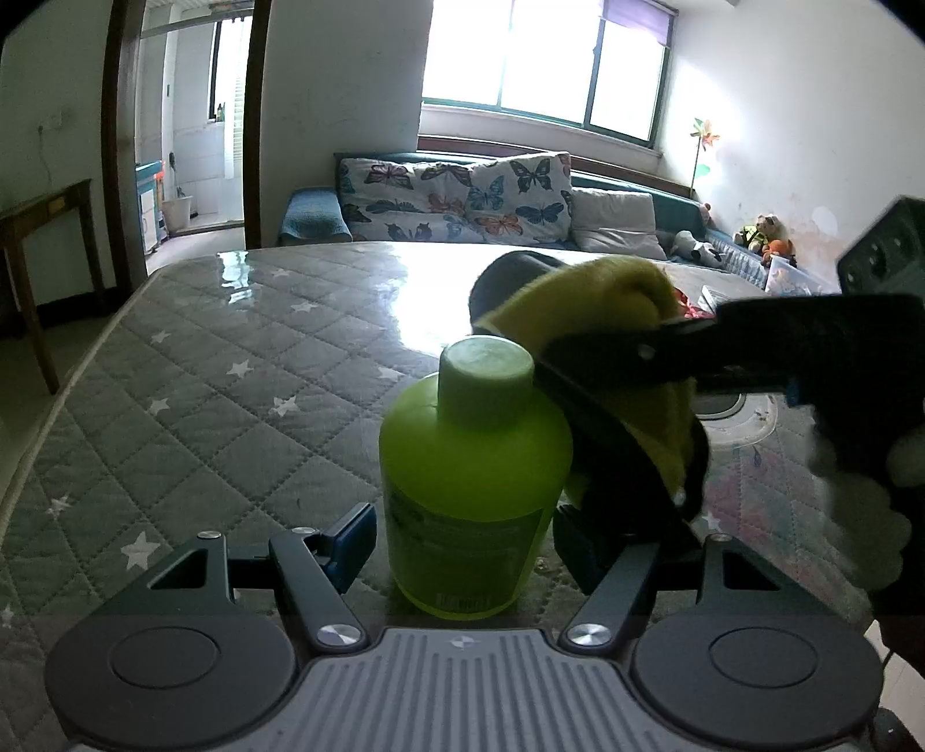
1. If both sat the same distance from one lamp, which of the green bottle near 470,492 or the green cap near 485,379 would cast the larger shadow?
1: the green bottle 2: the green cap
1
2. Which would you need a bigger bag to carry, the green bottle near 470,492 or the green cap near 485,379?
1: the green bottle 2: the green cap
1
